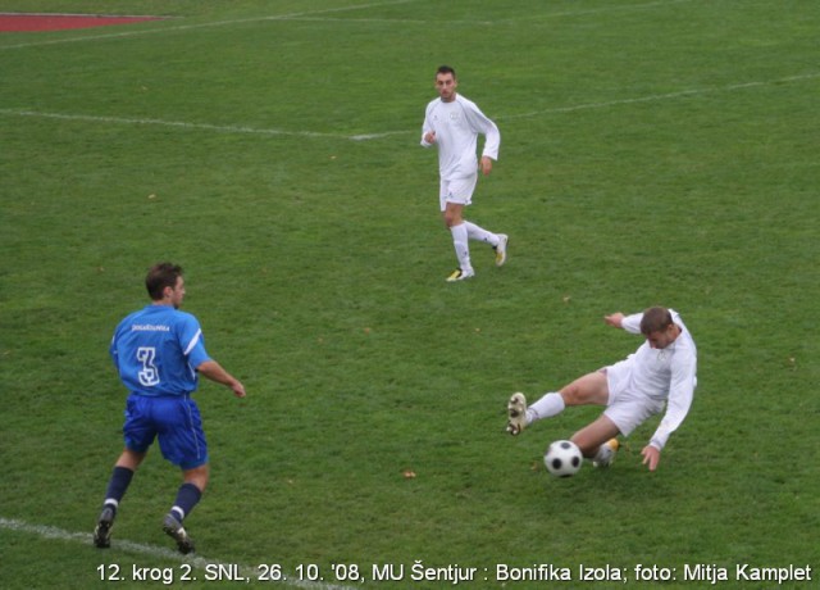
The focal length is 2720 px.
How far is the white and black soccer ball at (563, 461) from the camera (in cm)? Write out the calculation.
Opposite edges: (543, 458), (583, 458)
True size ~ 29.1 cm
Size in the image = 583 - 543 = 40 px
Distance from the camera = focal length * true size / size in the image = 2720 * 29.1 / 40 = 1978.8 cm
